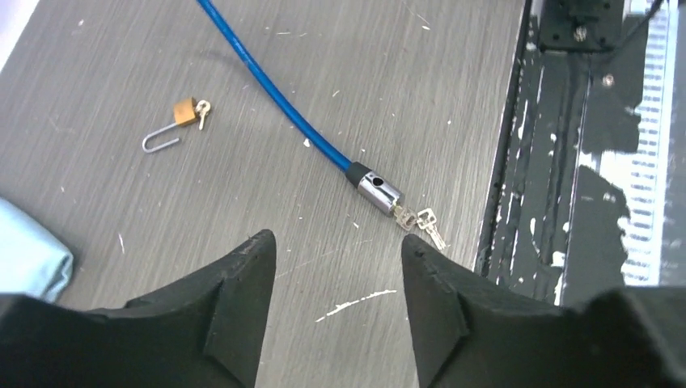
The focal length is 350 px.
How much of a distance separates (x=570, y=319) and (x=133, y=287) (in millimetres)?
427

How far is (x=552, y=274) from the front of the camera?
29.5 cm

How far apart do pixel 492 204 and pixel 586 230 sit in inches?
3.09

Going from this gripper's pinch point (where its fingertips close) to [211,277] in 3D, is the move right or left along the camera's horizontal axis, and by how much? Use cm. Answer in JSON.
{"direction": "left", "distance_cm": 3.2}

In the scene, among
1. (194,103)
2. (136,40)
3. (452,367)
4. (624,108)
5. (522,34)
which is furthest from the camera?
(136,40)

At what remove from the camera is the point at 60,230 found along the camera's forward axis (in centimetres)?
41.6

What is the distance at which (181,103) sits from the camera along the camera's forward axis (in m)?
0.414

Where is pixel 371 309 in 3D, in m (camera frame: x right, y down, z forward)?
(0.027, 0.104, 0.319)

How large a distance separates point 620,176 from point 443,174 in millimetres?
150

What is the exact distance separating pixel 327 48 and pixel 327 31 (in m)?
0.024

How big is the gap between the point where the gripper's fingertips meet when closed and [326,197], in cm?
20.8

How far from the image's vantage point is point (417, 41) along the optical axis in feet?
1.258

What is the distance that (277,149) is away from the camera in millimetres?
383

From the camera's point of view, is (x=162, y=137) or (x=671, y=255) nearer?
(x=671, y=255)

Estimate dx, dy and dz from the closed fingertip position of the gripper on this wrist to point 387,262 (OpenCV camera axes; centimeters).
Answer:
(4.5, 4.4, 17.8)

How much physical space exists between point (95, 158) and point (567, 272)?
0.531m

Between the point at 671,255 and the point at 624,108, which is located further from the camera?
the point at 624,108

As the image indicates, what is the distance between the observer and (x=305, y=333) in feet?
1.068

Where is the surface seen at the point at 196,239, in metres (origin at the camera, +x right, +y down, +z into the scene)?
(-0.157, 0.047, 0.375)

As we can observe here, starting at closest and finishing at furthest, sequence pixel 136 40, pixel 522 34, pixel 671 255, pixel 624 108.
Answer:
1. pixel 671 255
2. pixel 624 108
3. pixel 522 34
4. pixel 136 40

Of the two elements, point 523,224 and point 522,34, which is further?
point 522,34

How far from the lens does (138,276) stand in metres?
0.378

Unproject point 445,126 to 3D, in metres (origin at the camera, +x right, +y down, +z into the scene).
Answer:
(0.103, -0.070, 0.351)

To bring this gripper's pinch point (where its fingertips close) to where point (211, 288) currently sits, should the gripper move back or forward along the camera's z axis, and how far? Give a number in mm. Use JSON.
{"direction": "back", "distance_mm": 67}

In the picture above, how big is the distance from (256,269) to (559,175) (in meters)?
0.305

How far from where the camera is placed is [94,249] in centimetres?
39.9

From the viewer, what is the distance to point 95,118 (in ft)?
1.483
